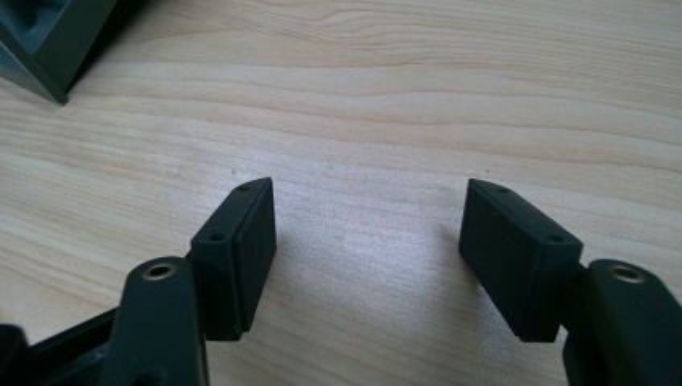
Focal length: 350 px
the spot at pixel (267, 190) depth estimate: 0.09 m.
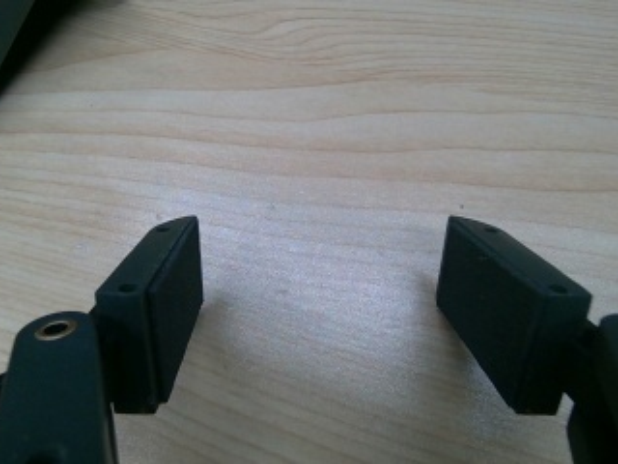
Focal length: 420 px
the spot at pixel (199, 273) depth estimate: 0.10 m.
